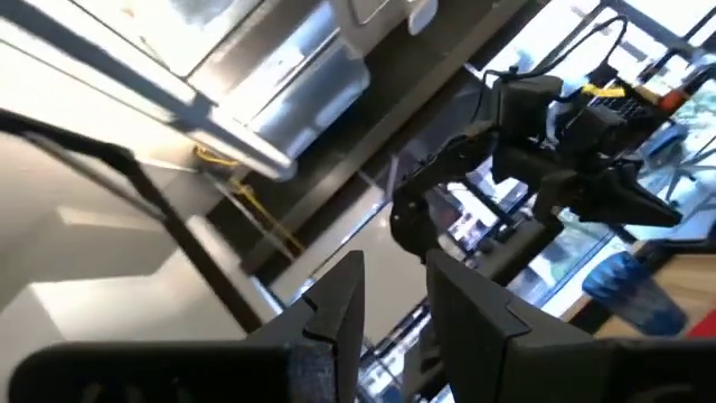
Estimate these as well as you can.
The real-world distance between the point at (292, 63) and the point at (394, 31) is approximately 5 feet.
The range from the camera to the point at (295, 127) is 10 feet.
The camera depth at the point at (67, 44) is 4 feet.
Of the point at (678, 94) and the point at (394, 31), the camera is closer to the point at (678, 94).
Of the point at (412, 375) and the point at (299, 27), the one farther from the camera is the point at (299, 27).
